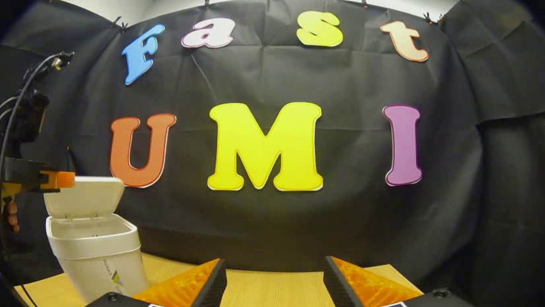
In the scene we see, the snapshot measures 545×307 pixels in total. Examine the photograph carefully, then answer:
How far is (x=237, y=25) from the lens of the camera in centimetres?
80.1

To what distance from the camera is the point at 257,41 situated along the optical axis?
77.9cm

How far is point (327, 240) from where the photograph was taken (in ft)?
2.253

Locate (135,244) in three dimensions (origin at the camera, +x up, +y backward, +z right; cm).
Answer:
(-21.6, -34.4, -29.8)

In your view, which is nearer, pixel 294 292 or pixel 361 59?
pixel 294 292

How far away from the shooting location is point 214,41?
2.589 ft

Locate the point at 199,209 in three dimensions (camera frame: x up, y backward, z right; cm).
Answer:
(-22.2, -68.9, -26.1)

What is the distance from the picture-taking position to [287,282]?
2.132ft

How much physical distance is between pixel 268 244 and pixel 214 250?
0.211 m

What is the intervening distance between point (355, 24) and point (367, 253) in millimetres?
1127

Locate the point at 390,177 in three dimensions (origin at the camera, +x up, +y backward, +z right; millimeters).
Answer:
(-91, -661, 420)

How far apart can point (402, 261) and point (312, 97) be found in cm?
85.0

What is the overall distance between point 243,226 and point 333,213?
313 millimetres

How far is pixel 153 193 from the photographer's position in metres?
0.704

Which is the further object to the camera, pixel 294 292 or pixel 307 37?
pixel 307 37

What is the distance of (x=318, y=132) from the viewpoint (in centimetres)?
69.1

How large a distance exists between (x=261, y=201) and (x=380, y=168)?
16.98 inches

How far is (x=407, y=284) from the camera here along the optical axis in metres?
0.514

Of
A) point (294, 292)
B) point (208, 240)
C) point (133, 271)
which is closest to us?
point (133, 271)

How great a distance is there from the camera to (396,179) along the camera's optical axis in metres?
0.659

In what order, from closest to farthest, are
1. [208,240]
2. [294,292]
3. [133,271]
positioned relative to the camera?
1. [133,271]
2. [294,292]
3. [208,240]

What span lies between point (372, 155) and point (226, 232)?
0.597 m

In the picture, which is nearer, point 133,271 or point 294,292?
point 133,271
